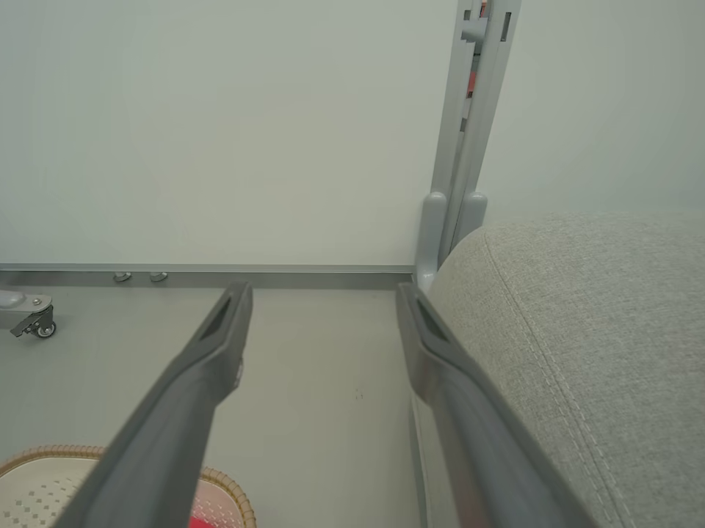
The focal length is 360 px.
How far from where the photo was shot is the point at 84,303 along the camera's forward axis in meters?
0.704

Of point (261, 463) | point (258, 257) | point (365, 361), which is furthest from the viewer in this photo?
point (258, 257)

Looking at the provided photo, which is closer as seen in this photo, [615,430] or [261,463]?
[615,430]

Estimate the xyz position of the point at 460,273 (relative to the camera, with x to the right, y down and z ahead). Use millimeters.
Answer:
(99, 9, 348)

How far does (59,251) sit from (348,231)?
59.6 centimetres

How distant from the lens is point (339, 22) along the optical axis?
1.578 feet

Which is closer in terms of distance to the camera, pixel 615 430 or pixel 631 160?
pixel 615 430

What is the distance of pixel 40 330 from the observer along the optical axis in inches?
23.92

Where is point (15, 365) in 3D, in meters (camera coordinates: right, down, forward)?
(-0.604, 0.184, 0.568)

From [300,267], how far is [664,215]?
53.5 centimetres

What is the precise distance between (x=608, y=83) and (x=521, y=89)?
0.386ft

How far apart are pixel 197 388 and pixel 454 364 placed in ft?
0.186

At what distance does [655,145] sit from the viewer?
0.585 m

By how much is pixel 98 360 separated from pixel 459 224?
0.683m

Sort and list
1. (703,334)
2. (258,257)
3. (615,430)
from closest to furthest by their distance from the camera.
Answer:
1. (615,430)
2. (703,334)
3. (258,257)

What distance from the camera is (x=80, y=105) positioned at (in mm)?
516

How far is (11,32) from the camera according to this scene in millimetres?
450

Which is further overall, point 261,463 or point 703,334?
point 261,463

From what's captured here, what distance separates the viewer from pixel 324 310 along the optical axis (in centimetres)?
71.5

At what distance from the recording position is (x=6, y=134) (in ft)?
1.741

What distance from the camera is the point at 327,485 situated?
1.498 ft

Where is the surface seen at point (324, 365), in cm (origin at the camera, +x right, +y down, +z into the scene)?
(-4.7, 17.1, 60.7)

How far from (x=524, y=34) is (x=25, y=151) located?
31.62 inches
